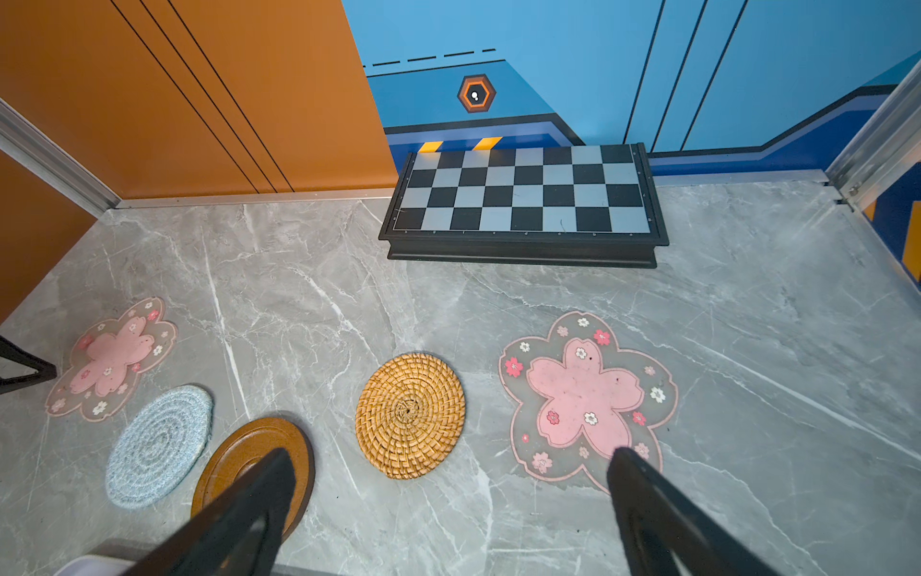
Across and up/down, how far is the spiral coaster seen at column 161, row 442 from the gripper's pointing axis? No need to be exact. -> left: 12 inches and down: 8 inches
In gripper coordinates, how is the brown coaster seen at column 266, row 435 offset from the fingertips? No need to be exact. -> left: 7 inches, down: 7 inches and forward: 6 inches
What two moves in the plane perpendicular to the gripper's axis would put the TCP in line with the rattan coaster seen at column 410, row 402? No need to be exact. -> left: 2 inches and down: 6 inches
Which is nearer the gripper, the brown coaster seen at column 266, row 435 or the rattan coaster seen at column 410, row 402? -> the rattan coaster
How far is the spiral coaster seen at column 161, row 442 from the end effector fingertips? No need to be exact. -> 16 inches
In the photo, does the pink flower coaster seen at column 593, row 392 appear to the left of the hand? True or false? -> false
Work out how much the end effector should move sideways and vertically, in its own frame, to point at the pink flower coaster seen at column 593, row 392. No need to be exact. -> right: 5 inches and down: 5 inches
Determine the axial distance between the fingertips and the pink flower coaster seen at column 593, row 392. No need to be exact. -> 6 inches
